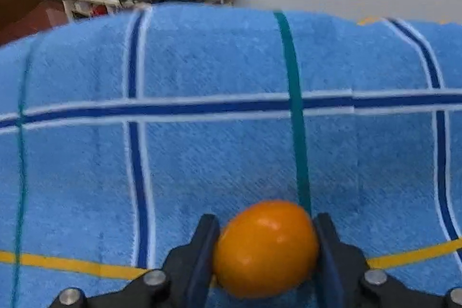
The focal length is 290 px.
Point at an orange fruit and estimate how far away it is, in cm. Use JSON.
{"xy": [266, 251], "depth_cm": 9.1}
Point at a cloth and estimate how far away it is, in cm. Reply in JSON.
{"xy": [152, 120], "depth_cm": 13.1}
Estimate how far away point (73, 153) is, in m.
0.128
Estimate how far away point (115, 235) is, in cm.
12.1
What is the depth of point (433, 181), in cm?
13.5
